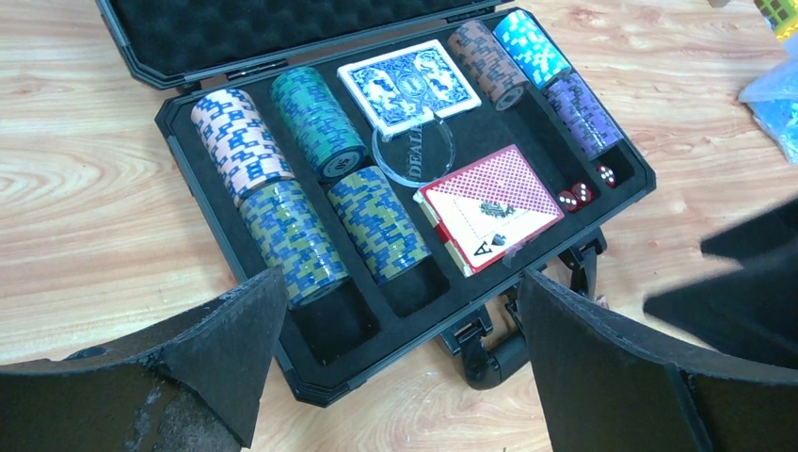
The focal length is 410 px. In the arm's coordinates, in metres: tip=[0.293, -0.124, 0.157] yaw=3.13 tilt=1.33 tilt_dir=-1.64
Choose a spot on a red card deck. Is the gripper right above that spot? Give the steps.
Red card deck: pixel (488, 204)
Going straight down, the gripper lands at: (356, 334)
Error right in the image: about 0.080 m
Error up in the image: about 0.085 m
Image right, in the arm's axes = (cos(yaw), sin(yaw)) = (cos(3.13), sin(3.13)) = (-1.000, 0.012)
Image up, in the arm's axes = (-sin(yaw), cos(yaw)) = (-0.012, -1.000)
Move = error right * image right + error up * image up = 0.080 * (-1.000, 0.012) + 0.085 * (-0.012, -1.000) = (-0.081, -0.084) m
New position = tip + move = (0.293, -0.124) + (-0.081, -0.084) = (0.212, -0.208) m
Distance to move = sqrt((-0.081)^2 + (-0.084)^2) = 0.117 m
Lined up (within 0.02 m)? 0.117 >= 0.02, so no
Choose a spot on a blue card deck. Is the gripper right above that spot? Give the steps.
Blue card deck: pixel (408, 87)
Going straight down, the gripper lands at: (356, 334)
Error right in the image: about 0.023 m
Error up in the image: about 0.172 m
Image right, in the arm's axes = (cos(yaw), sin(yaw)) = (cos(3.13), sin(3.13)) = (-1.000, 0.012)
Image up, in the arm's axes = (-sin(yaw), cos(yaw)) = (-0.012, -1.000)
Move = error right * image right + error up * image up = 0.023 * (-1.000, 0.012) + 0.172 * (-0.012, -1.000) = (-0.025, -0.172) m
New position = tip + move = (0.293, -0.124) + (-0.025, -0.172) = (0.268, -0.296) m
Distance to move = sqrt((-0.025)^2 + (-0.172)^2) = 0.174 m
Lined up (within 0.02 m)? 0.174 >= 0.02, so no
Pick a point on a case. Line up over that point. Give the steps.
Case: pixel (192, 41)
Going straight down, the gripper lands at: (356, 334)
Error right in the image: about -0.125 m
Error up in the image: about 0.176 m
Image right, in the arm's axes = (cos(yaw), sin(yaw)) = (cos(3.13), sin(3.13)) = (-1.000, 0.012)
Image up, in the arm's axes = (-sin(yaw), cos(yaw)) = (-0.012, -1.000)
Move = error right * image right + error up * image up = -0.125 * (-1.000, 0.012) + 0.176 * (-0.012, -1.000) = (0.123, -0.177) m
New position = tip + move = (0.293, -0.124) + (0.123, -0.177) = (0.416, -0.301) m
Distance to move = sqrt(0.123^2 + (-0.177)^2) = 0.216 m
Lined up already (within 0.02 m)? 0.216 >= 0.02, so no
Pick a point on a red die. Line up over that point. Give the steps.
Red die: pixel (605, 171)
Going straight down, the gripper lands at: (356, 334)
Error right in the image: about 0.196 m
Error up in the image: about 0.139 m
Image right, in the arm's axes = (cos(yaw), sin(yaw)) = (cos(3.13), sin(3.13)) = (-1.000, 0.012)
Image up, in the arm's axes = (-sin(yaw), cos(yaw)) = (-0.012, -1.000)
Move = error right * image right + error up * image up = 0.196 * (-1.000, 0.012) + 0.139 * (-0.012, -1.000) = (-0.198, -0.137) m
New position = tip + move = (0.293, -0.124) + (-0.198, -0.137) = (0.095, -0.261) m
Distance to move = sqrt((-0.198)^2 + (-0.137)^2) = 0.241 m
Lined up already (within 0.02 m)? 0.241 >= 0.02, so no
